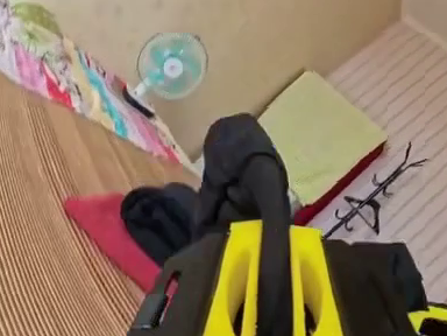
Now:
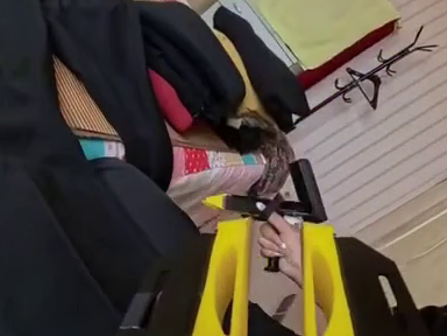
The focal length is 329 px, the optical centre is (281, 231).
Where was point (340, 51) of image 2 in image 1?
[336, 182]
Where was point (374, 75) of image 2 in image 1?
[372, 200]
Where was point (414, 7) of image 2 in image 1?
[399, 123]
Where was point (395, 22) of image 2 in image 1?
[384, 144]
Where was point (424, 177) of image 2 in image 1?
[437, 291]
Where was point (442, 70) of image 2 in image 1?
[436, 181]
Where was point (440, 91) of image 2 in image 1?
[438, 202]
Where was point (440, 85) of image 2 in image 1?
[437, 196]
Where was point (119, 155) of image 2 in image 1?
out of view
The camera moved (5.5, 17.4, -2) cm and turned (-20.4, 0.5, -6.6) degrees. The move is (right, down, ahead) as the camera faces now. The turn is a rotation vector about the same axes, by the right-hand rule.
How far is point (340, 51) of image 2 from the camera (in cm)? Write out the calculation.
Match in image 1: (336, 182)
Lens distortion: too large to triangulate
Depth ≈ 231.4 cm
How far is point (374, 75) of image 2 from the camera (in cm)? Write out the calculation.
Match in image 1: (372, 200)
Lens distortion: too large to triangulate
Depth ≈ 247.3 cm
